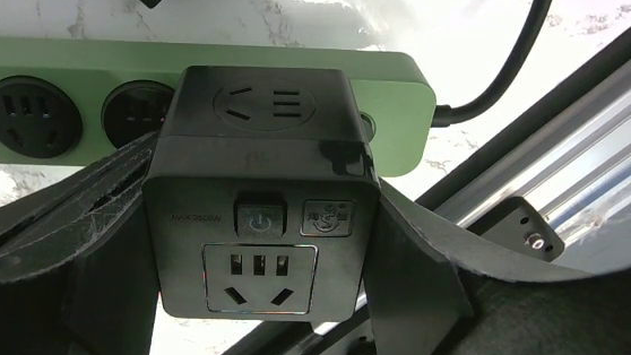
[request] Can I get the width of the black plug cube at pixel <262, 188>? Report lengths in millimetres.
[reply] 57 millimetres, roughly.
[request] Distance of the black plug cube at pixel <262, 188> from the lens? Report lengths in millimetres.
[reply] The camera is 107 millimetres from the black plug cube at pixel <262, 188>.
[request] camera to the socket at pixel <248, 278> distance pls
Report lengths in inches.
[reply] Close to 4.8 inches.
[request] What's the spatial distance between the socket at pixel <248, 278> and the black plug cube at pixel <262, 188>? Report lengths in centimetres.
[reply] ~3.2 centimetres
